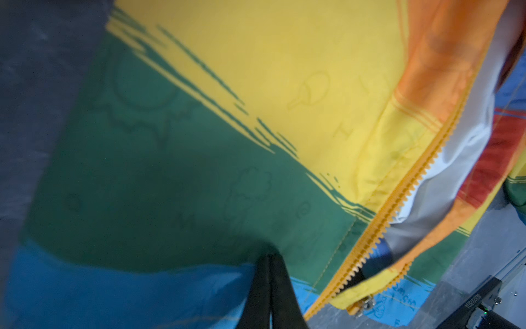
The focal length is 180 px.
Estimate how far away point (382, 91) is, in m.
0.075
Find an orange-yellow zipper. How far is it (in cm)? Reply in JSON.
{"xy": [355, 261], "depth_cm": 10.4}
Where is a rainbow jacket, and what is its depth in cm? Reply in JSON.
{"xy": [304, 127], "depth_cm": 6.9}
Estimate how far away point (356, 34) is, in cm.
6.1
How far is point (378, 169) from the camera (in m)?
0.091
